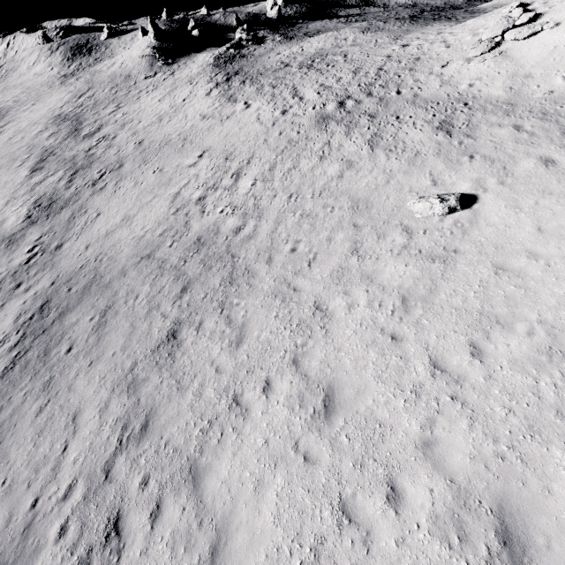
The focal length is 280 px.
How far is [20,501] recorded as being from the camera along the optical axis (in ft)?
26.9

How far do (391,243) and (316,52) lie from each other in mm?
32741

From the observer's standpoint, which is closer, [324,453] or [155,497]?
[324,453]

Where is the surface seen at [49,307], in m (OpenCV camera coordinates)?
(-11.43, 1.24, 13.88)

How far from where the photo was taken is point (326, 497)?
21.2 feet

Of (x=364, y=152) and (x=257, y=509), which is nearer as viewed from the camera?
(x=257, y=509)

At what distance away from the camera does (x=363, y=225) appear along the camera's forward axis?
12.5 metres

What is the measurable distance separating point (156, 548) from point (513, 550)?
7.49 meters

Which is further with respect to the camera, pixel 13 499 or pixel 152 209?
pixel 152 209

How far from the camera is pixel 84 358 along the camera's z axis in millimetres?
11414

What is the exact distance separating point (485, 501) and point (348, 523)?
2.75 m

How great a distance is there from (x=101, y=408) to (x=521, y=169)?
18495 millimetres

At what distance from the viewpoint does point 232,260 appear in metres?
13.5

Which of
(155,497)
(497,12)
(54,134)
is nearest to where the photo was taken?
(155,497)

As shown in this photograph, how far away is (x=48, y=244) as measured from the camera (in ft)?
57.9

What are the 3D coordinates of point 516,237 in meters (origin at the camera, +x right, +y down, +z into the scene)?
(7.95, -1.52, 9.62)

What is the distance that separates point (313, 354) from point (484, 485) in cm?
491

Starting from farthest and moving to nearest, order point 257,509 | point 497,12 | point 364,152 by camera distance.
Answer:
point 497,12
point 364,152
point 257,509

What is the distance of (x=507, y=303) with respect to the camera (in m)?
8.17

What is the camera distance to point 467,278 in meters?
9.14

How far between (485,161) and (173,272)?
1532 centimetres

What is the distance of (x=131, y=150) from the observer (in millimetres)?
24438

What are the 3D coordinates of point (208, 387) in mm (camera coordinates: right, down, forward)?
(-2459, 3518, 9422)
